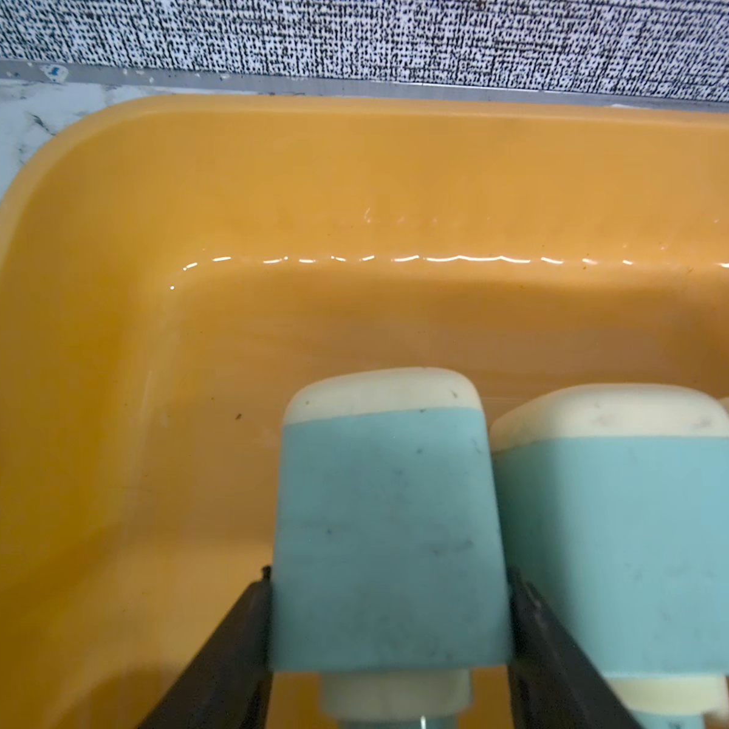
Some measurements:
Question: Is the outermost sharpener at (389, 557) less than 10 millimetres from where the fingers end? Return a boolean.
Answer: False

